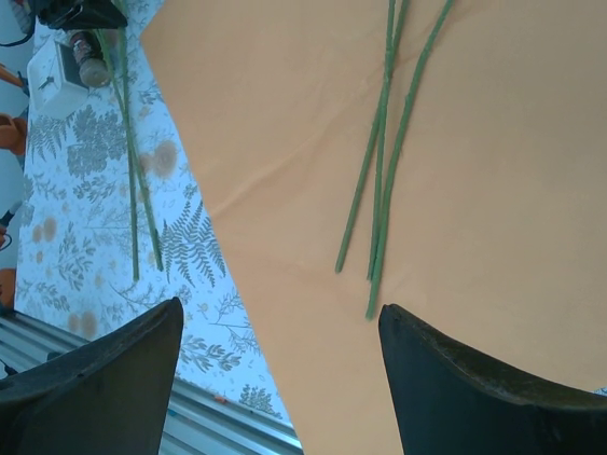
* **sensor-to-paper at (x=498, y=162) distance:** 0.305 m
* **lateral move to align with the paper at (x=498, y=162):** right by 0.156 m
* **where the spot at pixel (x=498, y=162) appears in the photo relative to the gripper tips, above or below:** above
